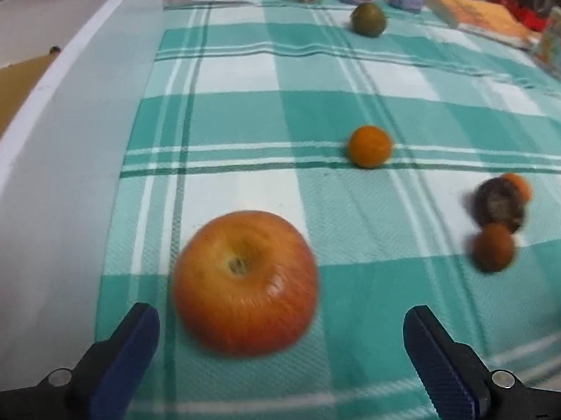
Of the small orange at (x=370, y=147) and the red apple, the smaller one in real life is the small orange.
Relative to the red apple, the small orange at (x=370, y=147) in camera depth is farther.
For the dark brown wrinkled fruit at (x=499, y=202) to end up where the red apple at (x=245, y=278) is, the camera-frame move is 16.7 cm to the left, 3.4 cm down and 6.9 cm back.
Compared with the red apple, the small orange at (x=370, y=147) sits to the right in the photo.
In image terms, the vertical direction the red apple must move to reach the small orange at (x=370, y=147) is up.
